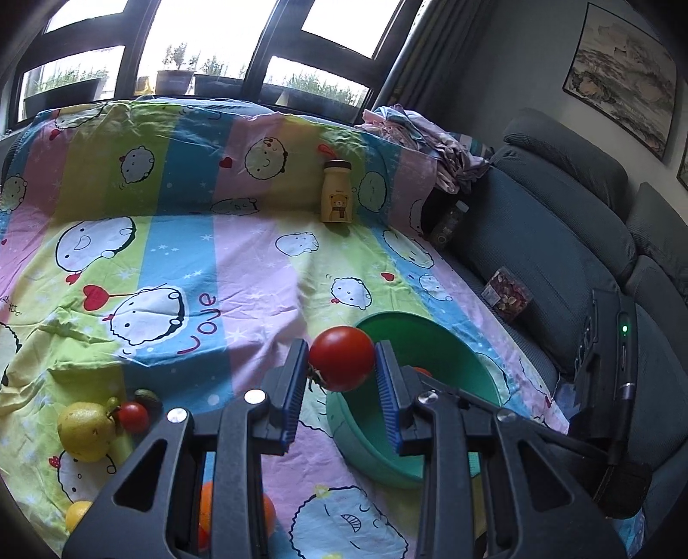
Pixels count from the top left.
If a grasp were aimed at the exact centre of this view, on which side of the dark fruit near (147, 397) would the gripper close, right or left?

right

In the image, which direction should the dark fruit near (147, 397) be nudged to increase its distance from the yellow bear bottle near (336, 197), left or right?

left

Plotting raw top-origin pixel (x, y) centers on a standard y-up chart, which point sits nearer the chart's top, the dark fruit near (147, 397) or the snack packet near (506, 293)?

the dark fruit

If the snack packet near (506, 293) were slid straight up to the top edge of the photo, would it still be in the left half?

no

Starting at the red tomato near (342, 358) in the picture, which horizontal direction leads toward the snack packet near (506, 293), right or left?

right

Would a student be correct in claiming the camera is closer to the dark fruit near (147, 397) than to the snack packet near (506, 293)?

yes

